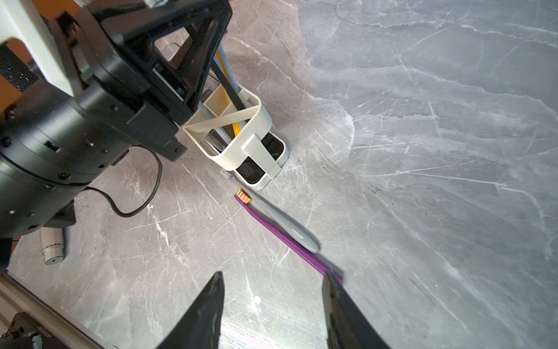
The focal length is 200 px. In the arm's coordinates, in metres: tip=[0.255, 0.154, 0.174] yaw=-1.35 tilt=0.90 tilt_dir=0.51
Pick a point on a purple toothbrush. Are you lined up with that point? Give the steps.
Purple toothbrush: pixel (306, 255)
Where the gripper would land if it went straight down: (318, 267)
Offset right in the picture ≈ -0.014 m
Offset up in the picture ≈ 0.012 m
Picture right, in the arm's axes = (cos(yaw), sin(yaw)) = (cos(-1.35), sin(-1.35)) = (0.219, -0.976)
Picture up, in the arm's axes = (-sin(yaw), cos(yaw)) = (0.976, 0.219)
Move = offset right × picture right + offset up × picture up = -0.014 × (0.219, -0.976) + 0.012 × (0.976, 0.219) = (0.009, 0.016) m
Goal = tip + move = (0.255, 0.154) + (0.009, 0.016) = (0.264, 0.170) m
Distance to move = √(0.009² + 0.016²) = 0.018 m
Lined up (within 0.02 m)? 0.018 < 0.02, so yes
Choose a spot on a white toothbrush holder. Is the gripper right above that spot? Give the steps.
White toothbrush holder: pixel (257, 126)
Where the gripper would land if it went straight down: (318, 267)
Offset right in the picture ≈ -0.044 m
Offset up in the picture ≈ 0.133 m
Picture right, in the arm's axes = (cos(yaw), sin(yaw)) = (cos(-1.35), sin(-1.35)) = (0.219, -0.976)
Picture up, in the arm's axes = (-sin(yaw), cos(yaw)) = (0.976, 0.219)
Move = offset right × picture right + offset up × picture up = -0.044 × (0.219, -0.976) + 0.133 × (0.976, 0.219) = (0.120, 0.072) m
Goal = tip + move = (0.255, 0.154) + (0.120, 0.072) = (0.375, 0.226) m
Distance to move = √(0.120² + 0.072²) = 0.140 m
Lined up (within 0.02 m)? 0.140 ≥ 0.02, so no
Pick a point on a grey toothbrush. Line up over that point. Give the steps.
Grey toothbrush: pixel (281, 223)
Where the gripper would land if it went straight down: (318, 267)
Offset right in the picture ≈ -0.047 m
Offset up in the picture ≈ 0.048 m
Picture right, in the arm's axes = (cos(yaw), sin(yaw)) = (cos(-1.35), sin(-1.35)) = (0.219, -0.976)
Picture up, in the arm's axes = (-sin(yaw), cos(yaw)) = (0.976, 0.219)
Move = offset right × picture right + offset up × picture up = -0.047 × (0.219, -0.976) + 0.048 × (0.976, 0.219) = (0.037, 0.056) m
Goal = tip + move = (0.255, 0.154) + (0.037, 0.056) = (0.292, 0.210) m
Distance to move = √(0.037² + 0.056²) = 0.067 m
Lined up before the move (within 0.02 m)? 0.067 ≥ 0.02, so no
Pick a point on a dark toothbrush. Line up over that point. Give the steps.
Dark toothbrush: pixel (228, 86)
Where the gripper would land if it went straight down: (318, 267)
Offset right in the picture ≈ -0.061 m
Offset up in the picture ≈ 0.159 m
Picture right, in the arm's axes = (cos(yaw), sin(yaw)) = (cos(-1.35), sin(-1.35)) = (0.219, -0.976)
Picture up, in the arm's axes = (-sin(yaw), cos(yaw)) = (0.976, 0.219)
Move = offset right × picture right + offset up × picture up = -0.061 × (0.219, -0.976) + 0.159 × (0.976, 0.219) = (0.142, 0.094) m
Goal = tip + move = (0.255, 0.154) + (0.142, 0.094) = (0.397, 0.248) m
Distance to move = √(0.142² + 0.094²) = 0.170 m
Lined up before the move (within 0.02 m)? 0.170 ≥ 0.02, so no
